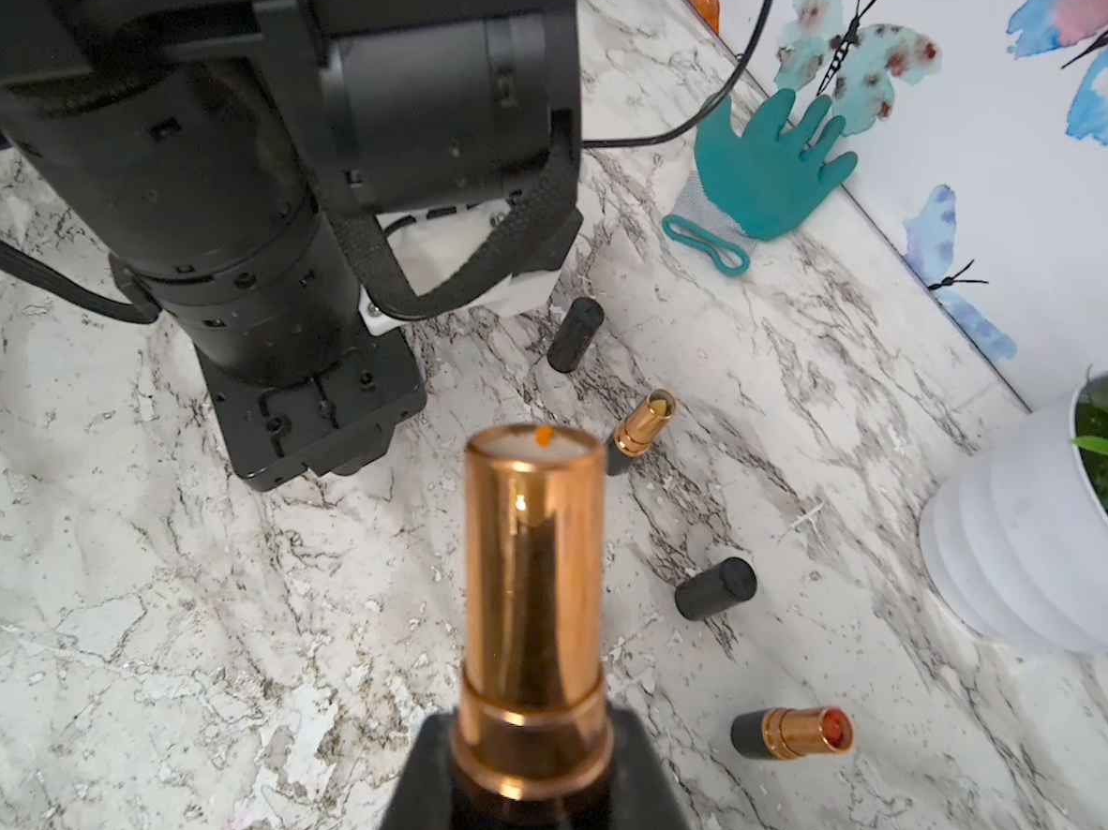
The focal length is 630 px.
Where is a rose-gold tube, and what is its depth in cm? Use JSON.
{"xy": [561, 756], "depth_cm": 7.1}
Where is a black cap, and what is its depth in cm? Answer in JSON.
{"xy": [718, 588], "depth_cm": 29.8}
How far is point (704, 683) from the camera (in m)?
0.316
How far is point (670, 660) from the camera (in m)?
0.317
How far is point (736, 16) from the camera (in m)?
0.613
